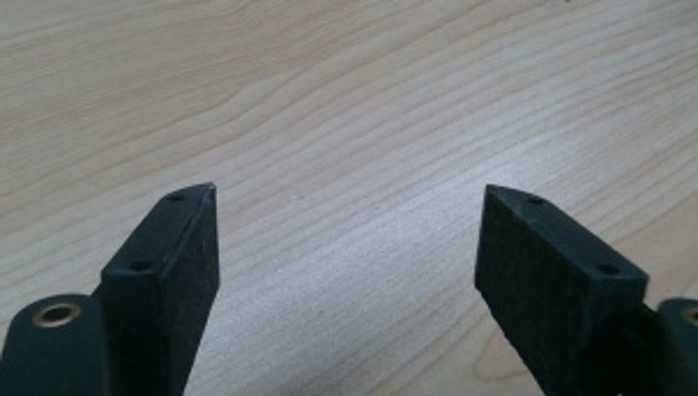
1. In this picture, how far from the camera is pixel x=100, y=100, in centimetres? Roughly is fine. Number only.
19
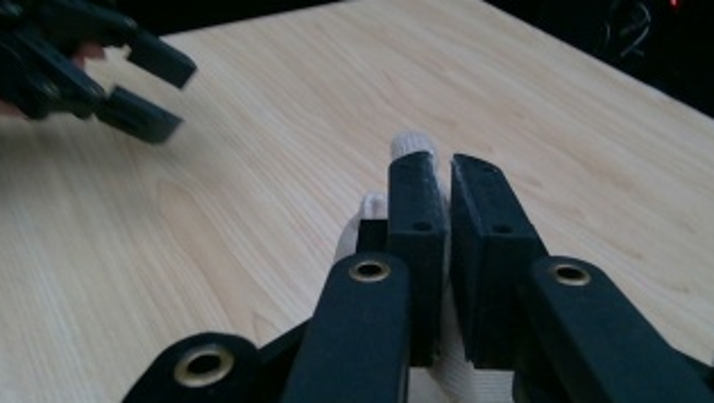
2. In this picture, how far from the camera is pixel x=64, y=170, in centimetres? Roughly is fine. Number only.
34
